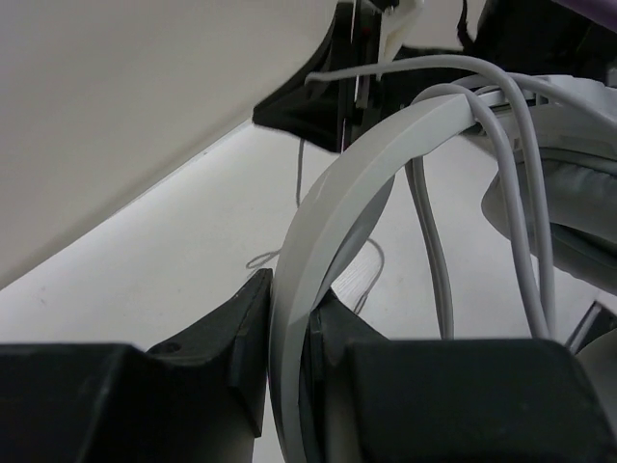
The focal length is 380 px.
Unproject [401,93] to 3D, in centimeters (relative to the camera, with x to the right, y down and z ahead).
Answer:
(6.0, -9.5, 24.8)

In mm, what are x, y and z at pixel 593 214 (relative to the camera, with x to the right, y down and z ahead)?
(98, -8, 129)

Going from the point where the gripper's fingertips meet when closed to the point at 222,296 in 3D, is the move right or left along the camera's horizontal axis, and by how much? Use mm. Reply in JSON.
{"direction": "left", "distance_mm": 139}

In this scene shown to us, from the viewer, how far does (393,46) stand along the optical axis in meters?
0.224

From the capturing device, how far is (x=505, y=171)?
0.102m

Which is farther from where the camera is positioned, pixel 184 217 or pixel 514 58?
pixel 184 217

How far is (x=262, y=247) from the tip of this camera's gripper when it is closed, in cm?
52.0

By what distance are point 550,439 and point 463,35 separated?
25.1 centimetres

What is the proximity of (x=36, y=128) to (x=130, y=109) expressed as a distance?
0.440 ft

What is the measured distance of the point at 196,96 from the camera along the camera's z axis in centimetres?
66.7

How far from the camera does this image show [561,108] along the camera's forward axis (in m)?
0.118

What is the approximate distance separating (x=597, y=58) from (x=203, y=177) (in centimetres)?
63.8

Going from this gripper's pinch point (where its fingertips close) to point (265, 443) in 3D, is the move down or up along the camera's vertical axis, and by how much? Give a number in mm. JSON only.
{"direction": "down", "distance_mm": 270}

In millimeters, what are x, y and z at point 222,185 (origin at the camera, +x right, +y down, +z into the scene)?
(-169, -98, 720)

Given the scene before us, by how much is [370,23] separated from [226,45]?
19.51 inches

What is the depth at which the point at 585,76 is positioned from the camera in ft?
0.674

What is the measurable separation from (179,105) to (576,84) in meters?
0.647

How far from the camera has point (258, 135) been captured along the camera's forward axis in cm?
78.3

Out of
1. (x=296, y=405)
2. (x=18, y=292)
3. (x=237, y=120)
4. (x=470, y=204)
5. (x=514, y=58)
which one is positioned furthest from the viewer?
(x=237, y=120)

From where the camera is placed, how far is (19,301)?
59.6cm

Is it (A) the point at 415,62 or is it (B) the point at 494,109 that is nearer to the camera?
(B) the point at 494,109

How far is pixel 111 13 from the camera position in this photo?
475 millimetres

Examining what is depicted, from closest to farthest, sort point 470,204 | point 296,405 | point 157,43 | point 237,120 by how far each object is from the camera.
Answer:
point 296,405
point 157,43
point 470,204
point 237,120

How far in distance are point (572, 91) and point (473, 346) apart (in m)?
0.114

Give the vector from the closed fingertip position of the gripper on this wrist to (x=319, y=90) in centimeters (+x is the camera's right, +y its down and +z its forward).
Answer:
(1.2, -11.8, 11.2)

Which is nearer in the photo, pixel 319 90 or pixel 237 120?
pixel 319 90

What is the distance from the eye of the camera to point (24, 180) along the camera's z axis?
20.77 inches
